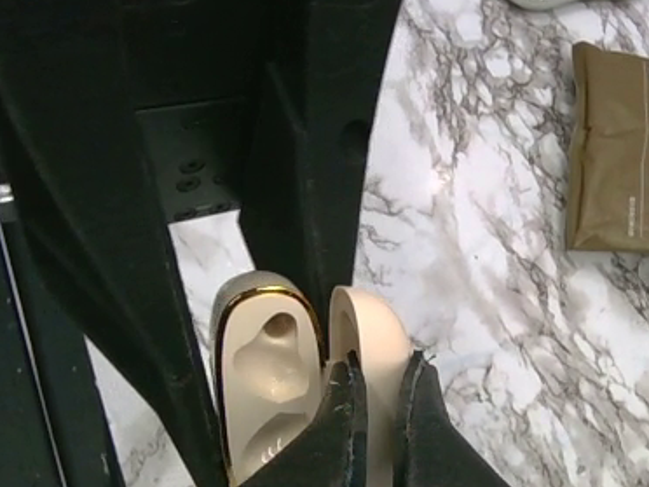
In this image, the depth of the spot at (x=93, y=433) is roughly 43.7 cm.
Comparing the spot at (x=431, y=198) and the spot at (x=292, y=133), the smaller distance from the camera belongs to the spot at (x=292, y=133).
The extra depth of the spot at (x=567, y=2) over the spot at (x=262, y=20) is 45.3 cm.
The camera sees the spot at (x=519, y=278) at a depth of 49.0 cm.
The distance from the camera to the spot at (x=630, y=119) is 50.8 cm.
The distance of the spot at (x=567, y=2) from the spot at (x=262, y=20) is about 53.5 cm.
